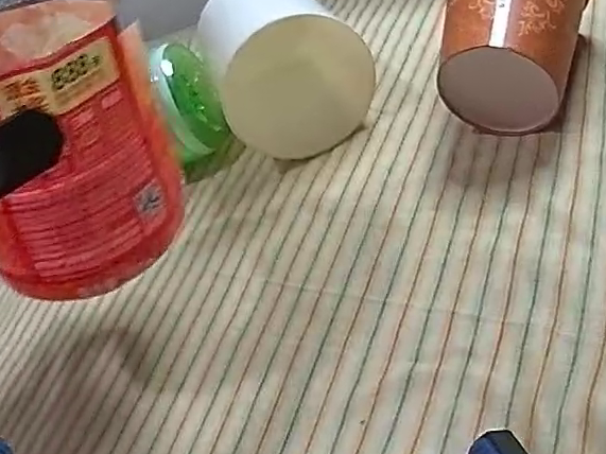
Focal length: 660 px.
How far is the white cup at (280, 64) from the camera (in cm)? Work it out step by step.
Real size ≈ 6.9 cm
Opposite edges: (218, 89), (358, 35)
Size in pixels = √((358 - 218)² + (89 - 35)²) = 150 px
Depth = focal length × real size / size in pixels = 660 × 6.9 / 150 = 30.4 cm
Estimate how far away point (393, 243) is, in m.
0.256
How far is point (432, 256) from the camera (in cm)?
24.2
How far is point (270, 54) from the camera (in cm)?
28.0
